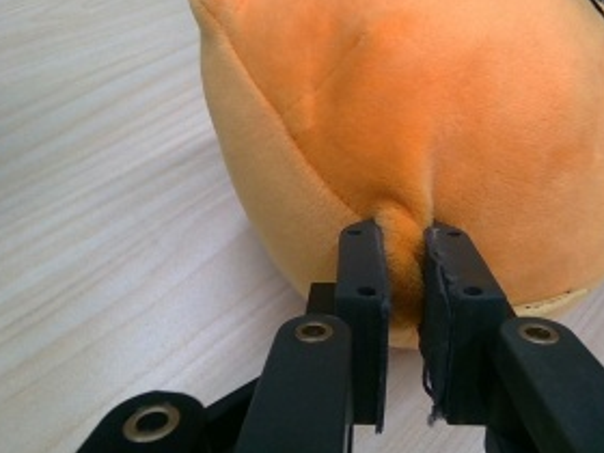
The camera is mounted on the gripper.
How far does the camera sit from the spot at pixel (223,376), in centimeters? 15.2
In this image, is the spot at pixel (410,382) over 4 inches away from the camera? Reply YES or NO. YES.
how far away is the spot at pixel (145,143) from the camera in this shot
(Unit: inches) 8.4
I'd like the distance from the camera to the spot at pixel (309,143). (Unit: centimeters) 9.9
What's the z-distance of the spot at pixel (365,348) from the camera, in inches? 3.0
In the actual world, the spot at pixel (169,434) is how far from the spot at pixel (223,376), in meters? 0.098
